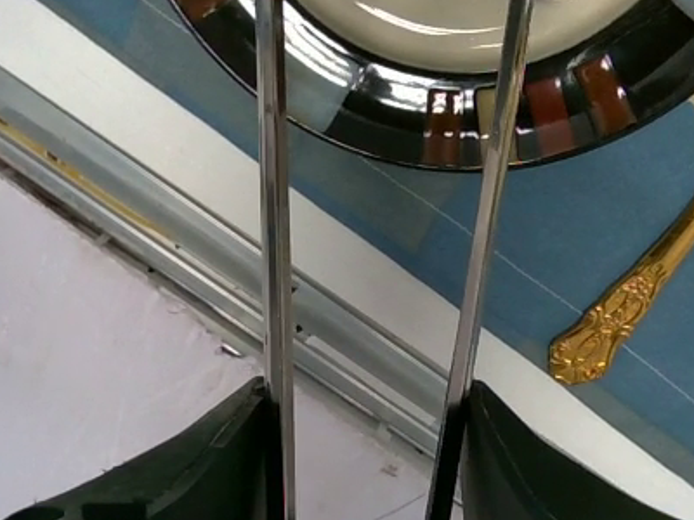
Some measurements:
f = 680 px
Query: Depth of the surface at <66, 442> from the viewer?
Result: 37.8cm
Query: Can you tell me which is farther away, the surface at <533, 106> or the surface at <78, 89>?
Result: the surface at <78, 89>
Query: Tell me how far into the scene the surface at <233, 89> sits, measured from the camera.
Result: 27.1cm
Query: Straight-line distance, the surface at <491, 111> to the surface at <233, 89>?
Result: 10.1cm
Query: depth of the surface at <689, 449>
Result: 28.8cm
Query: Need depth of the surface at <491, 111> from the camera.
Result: 23.4cm
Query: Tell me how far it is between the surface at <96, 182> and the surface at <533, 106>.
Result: 18.7cm
